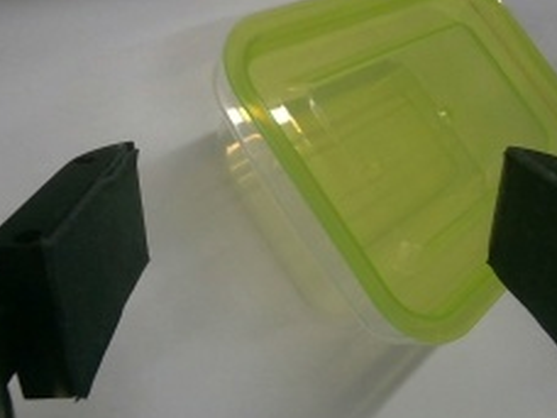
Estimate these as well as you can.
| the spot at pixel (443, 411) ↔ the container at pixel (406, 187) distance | 8.9 centimetres |
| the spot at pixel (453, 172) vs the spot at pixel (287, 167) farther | the spot at pixel (453, 172) |
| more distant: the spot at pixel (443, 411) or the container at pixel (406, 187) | the container at pixel (406, 187) |
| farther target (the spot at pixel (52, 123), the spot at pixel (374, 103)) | the spot at pixel (374, 103) |
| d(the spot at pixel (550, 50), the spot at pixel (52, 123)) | 30.5 centimetres |
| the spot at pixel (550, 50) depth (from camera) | 33.4 centimetres |
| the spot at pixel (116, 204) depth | 9.3 centimetres |
